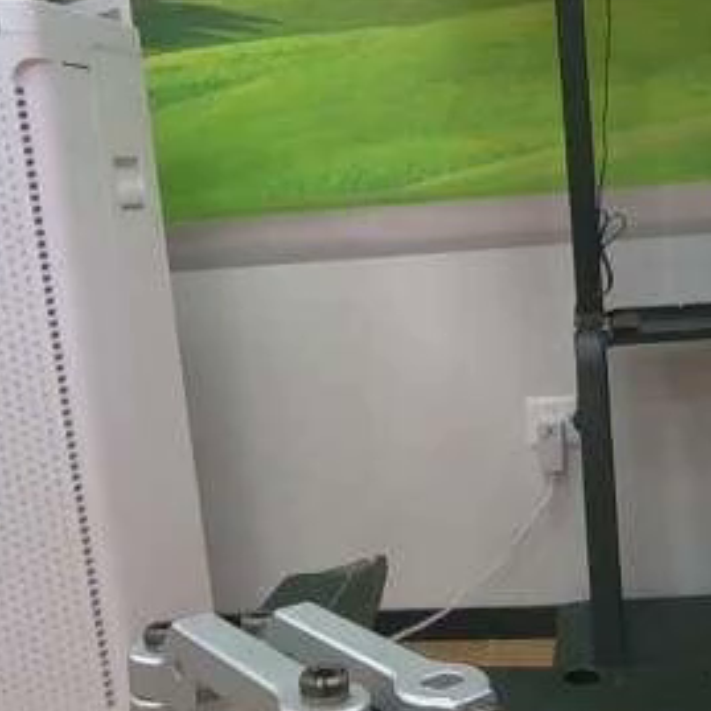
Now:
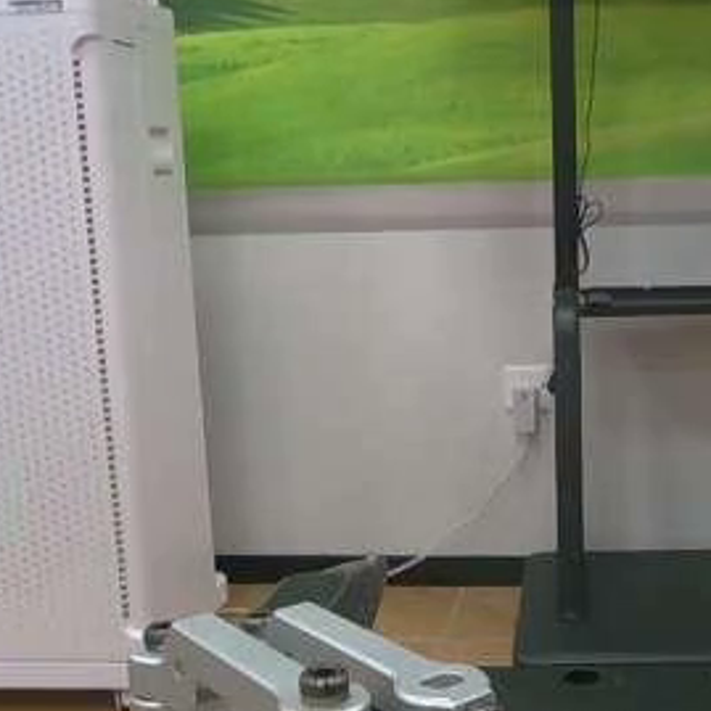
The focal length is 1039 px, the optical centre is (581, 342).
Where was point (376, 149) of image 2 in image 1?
[375, 167]
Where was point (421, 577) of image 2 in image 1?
[447, 631]
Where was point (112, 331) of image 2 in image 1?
[76, 388]
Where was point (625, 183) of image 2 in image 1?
[651, 191]
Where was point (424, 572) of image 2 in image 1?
[449, 625]
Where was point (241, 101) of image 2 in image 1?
[226, 122]
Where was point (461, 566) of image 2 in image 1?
[489, 619]
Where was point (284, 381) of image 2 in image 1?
[287, 425]
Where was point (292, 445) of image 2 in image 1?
[300, 493]
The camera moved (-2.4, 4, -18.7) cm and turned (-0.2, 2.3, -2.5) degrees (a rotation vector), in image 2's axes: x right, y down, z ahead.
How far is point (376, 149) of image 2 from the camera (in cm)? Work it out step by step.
In image 1: (375, 167)
Lens distortion: small
With the camera's turn undone = (375, 167) rotated by (0.2, -2.3, 2.5) degrees = (339, 152)
Shift in x = 339 - 376 = -37 px
Pixels from centre = 339 - 581 = -242 px
Depth = (focal length · move right - pixels from centre · move ahead) / shift = (1039 · (-2.4) - (-242) · (-18.7)) / (-37) = (-2493.6 - 4525.4) / (-37) = -7019 / (-37) = 189.7 cm
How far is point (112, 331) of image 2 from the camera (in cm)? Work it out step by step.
In image 1: (76, 388)
Lens distortion: small
With the camera's turn undone = (76, 388) rotated by (0.2, -2.3, 2.5) degrees = (22, 362)
Shift in x = 22 - 112 = -90 px
Pixels from centre = 22 - 581 = -559 px
Depth = (focal length · move right - pixels from centre · move ahead) / shift = (1039 · (-2.4) - (-559) · (-18.7)) / (-90) = (-2493.6 - 10453.3) / (-90) = -12946.9 / (-90) = 143.9 cm
